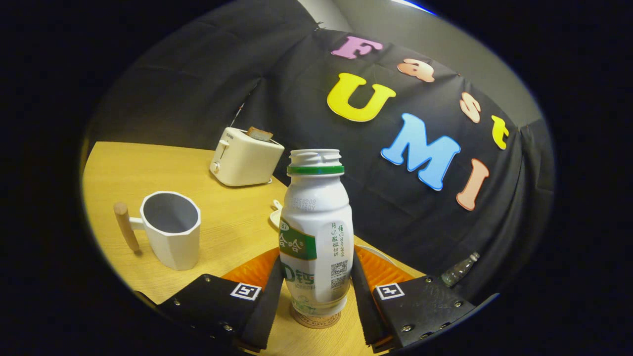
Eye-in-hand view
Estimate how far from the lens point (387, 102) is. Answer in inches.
Estimated at 27.7 inches.
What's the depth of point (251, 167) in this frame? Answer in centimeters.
It's roughly 47.8 centimeters from the lens.
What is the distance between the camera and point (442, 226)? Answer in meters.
0.627 meters from the camera.
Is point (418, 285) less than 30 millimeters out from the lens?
no
